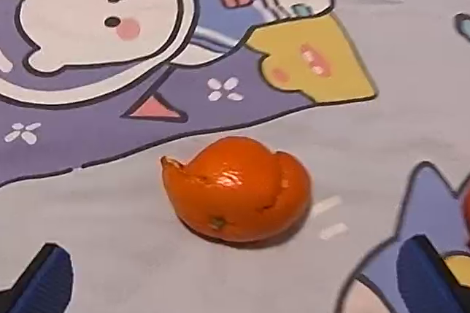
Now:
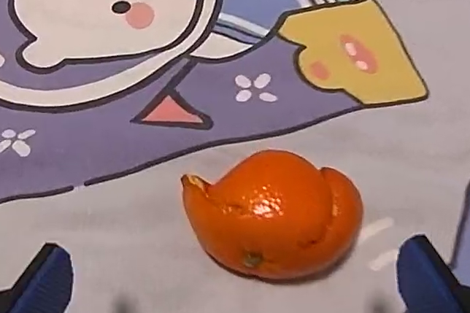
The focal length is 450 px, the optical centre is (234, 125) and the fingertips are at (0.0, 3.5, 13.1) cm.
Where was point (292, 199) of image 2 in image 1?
[249, 173]
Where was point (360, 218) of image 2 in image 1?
[309, 193]
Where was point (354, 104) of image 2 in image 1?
[308, 103]
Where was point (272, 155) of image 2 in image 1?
[234, 140]
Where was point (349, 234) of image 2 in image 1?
[299, 205]
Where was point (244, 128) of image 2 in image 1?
[215, 122]
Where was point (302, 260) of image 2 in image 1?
[258, 223]
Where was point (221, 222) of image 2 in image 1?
[191, 192]
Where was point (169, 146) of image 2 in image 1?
[152, 135]
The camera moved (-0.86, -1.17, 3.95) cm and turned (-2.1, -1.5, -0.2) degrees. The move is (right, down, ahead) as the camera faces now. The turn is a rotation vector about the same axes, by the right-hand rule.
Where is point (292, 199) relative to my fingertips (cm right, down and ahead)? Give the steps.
In image 1: (249, 173)
Lens distortion: small
Without the rotation = (249, 173) rotated by (2.1, 1.5, 0.2) degrees = (261, 156)
Shift in y = 156 - 199 = -43 px
Pixels from centre = 156 - 125 = 31 px
Depth = (focal length × move down - pixels from centre × move ahead) / shift = (450 × (-1.17) - 31 × 3.95) / (-43) = (-526.5 - 122.45) / (-43) = -648.95 / (-43) = 15.1 cm
Right of the camera = (x - centre x) × depth / focal length = (292 - 234) × 15.1 / 450 = 1.9 cm
Down from the camera = (y - centre y) × depth / focal length = (199 - 125) × 15.1 / 450 = 2.5 cm
Offset = (right, down, depth) - fingertips = (1.9, 2.5, 15.1) - (0.0, 3.5, 13.1) = (1.9, -1.0, 2.0) cm
Would the fingertips close on that exact spot? no
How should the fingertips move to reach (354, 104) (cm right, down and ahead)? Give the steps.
In image 1: (308, 103)
Lens distortion: small
Without the rotation = (308, 103) rotated by (2.1, 1.5, 0.2) degrees = (320, 87)
Shift in x = 320 - 354 = -34 px
Pixels from centre = 320 - 234 = 86 px
Depth = (focal length × move right - pixels from centre × move ahead) / shift = (450 × (-0.86) - 86 × 3.95) / (-34) = (-387 - 339.7) / (-34) = -726.7 / (-34) = 21.4 cm
Right of the camera ≈ 5.9 cm
Down from the camera ≈ -1.0 cm
Offset = (right, down, depth) - fingertips = (5.9, -1.0, 21.4) - (0.0, 3.5, 13.1) = (5.9, -4.5, 8.3) cm
Would the fingertips close on that exact spot? no
